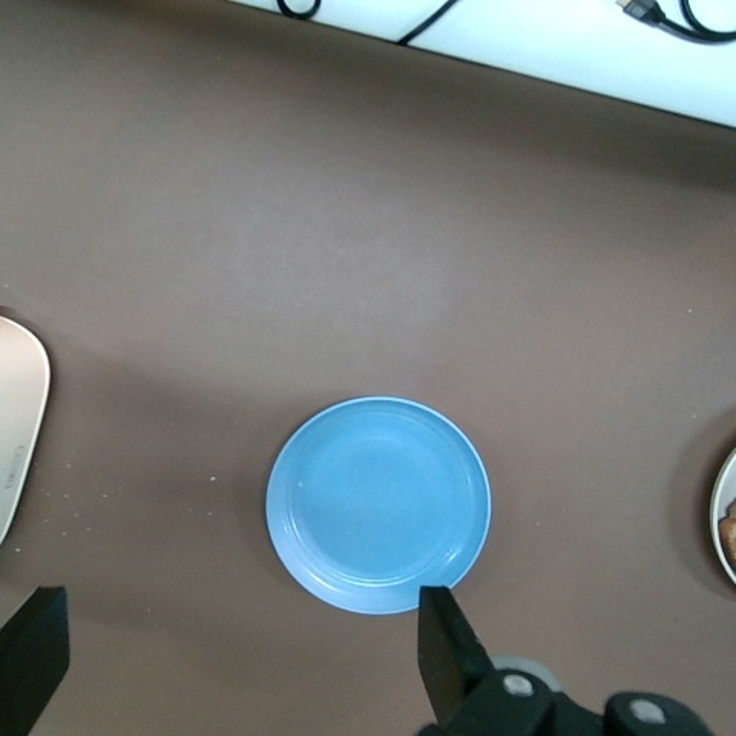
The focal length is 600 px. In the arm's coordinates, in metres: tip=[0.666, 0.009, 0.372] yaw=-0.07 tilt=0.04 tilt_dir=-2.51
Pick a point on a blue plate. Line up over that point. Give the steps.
Blue plate: at (377, 489)
Where the gripper would land: (284, 395)
Offset right in the picture: about 0.084 m
Offset up in the picture: about -0.089 m
Picture right, in the arm's axes = (cos(yaw), sin(yaw)) = (cos(-0.07), sin(-0.07)) = (0.998, -0.070)
Picture up, in the arm's axes = (-sin(yaw), cos(yaw)) = (0.070, 0.998)
Move = offset right * picture right + offset up * picture up = 0.084 * (0.998, -0.070) + (-0.089) * (0.070, 0.998) = (0.078, -0.095) m
Target = tip + move = (0.666, 0.009) + (0.078, -0.095) = (0.744, -0.086) m
Length of the move = sqrt(0.078^2 + (-0.095)^2) = 0.123 m
Lined up before the move (within 0.02 m)? 0.123 >= 0.02, so no
